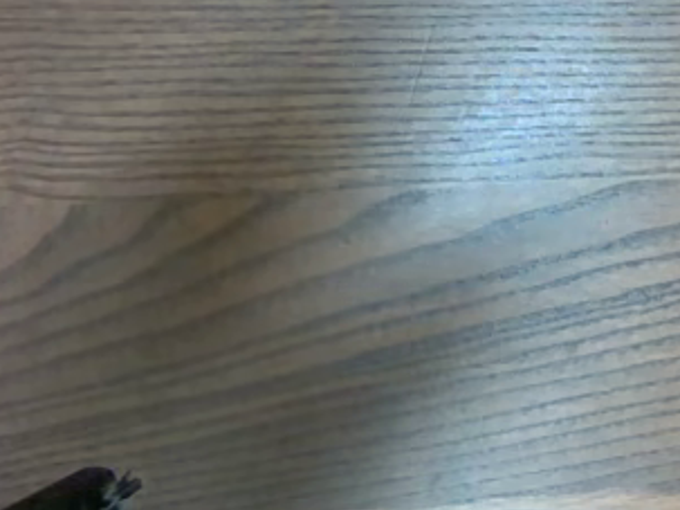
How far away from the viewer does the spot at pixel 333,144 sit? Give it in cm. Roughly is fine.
26 cm
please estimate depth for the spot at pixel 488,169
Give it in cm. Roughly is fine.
26 cm
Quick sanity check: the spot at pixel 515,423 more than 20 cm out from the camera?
yes
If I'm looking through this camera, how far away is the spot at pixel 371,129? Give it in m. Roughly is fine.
0.26 m
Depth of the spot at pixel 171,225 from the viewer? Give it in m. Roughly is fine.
0.27 m
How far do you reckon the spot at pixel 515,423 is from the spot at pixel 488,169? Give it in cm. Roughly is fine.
10 cm
